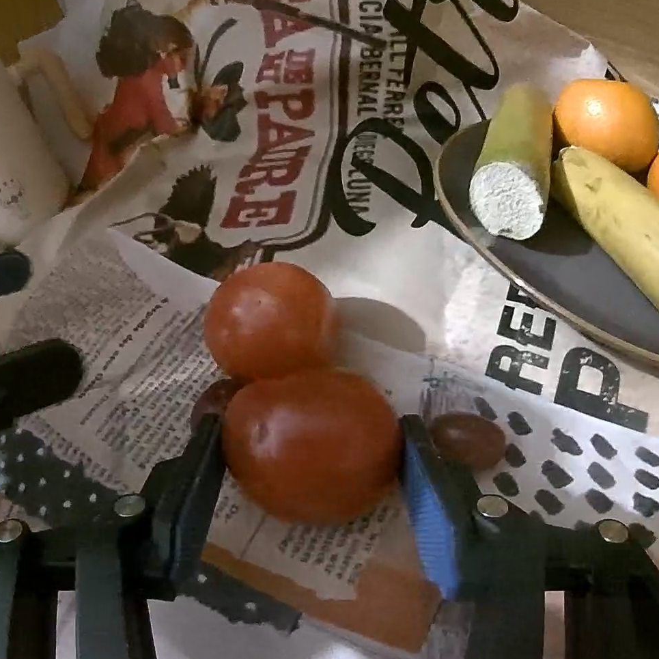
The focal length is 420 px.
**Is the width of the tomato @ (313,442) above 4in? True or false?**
false

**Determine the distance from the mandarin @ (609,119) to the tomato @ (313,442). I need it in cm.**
21.0cm

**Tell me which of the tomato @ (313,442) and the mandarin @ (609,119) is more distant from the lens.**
the mandarin

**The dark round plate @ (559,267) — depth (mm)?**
155mm

